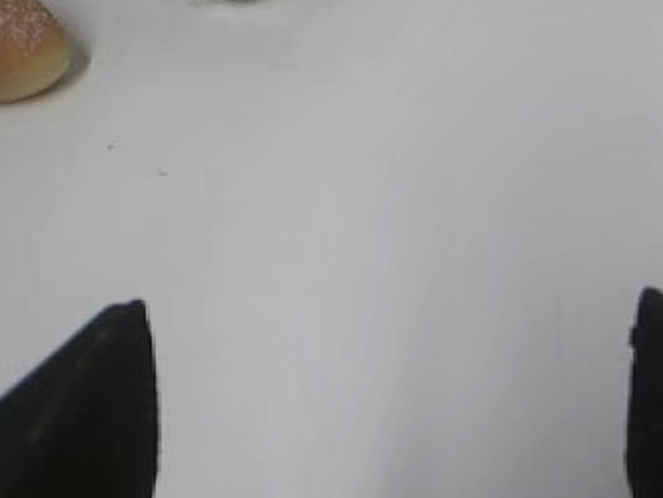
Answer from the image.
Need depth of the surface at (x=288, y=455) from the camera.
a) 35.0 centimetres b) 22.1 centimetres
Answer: a)
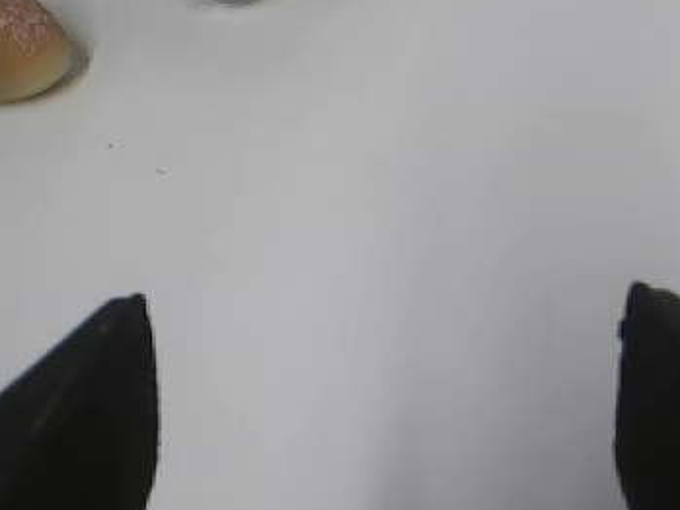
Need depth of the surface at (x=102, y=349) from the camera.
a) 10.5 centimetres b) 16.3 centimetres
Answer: a)
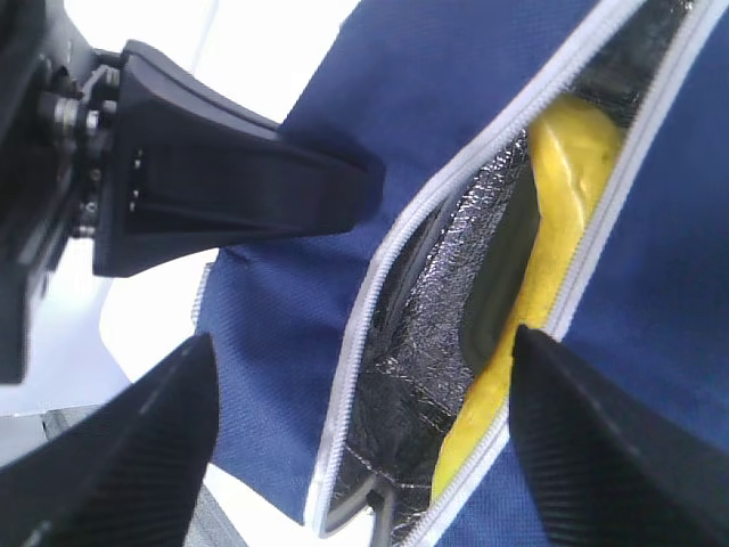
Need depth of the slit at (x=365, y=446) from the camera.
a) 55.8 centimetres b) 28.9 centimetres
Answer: b)
